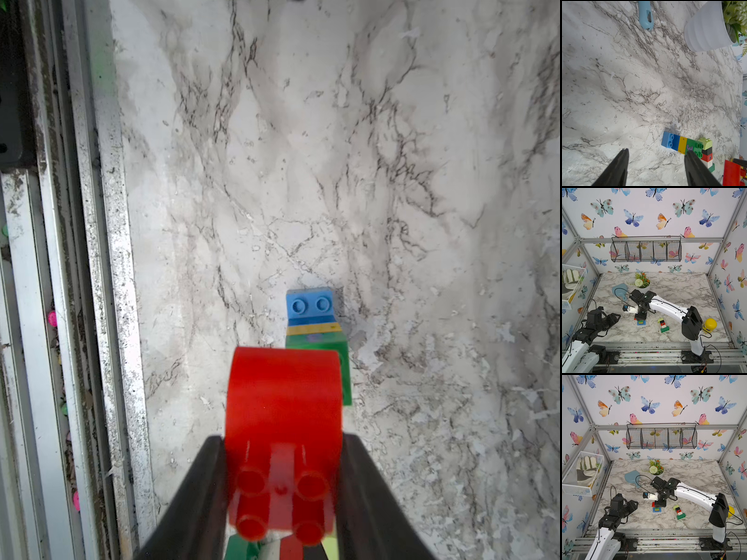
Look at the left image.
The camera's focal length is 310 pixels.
Which is further into the scene, the rounded red brick at (284, 402) or the spot at (152, 175)? Format: JSON
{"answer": "spot at (152, 175)"}
In this photo, does the spot at (439, 125) lie less than 500 millimetres from the point the shot was taken from? Format: JSON
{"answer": true}
Camera-to-spot at (269, 74) range, in millimetres? Format: JSON
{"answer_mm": 220}
